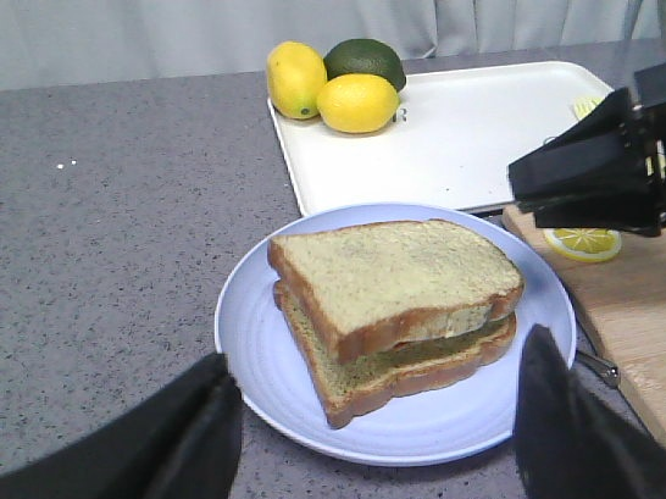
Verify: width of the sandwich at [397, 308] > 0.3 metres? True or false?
false
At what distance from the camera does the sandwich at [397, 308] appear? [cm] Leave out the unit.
33.3
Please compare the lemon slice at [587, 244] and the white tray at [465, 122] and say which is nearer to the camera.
lemon slice
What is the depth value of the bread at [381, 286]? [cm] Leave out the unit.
34.8
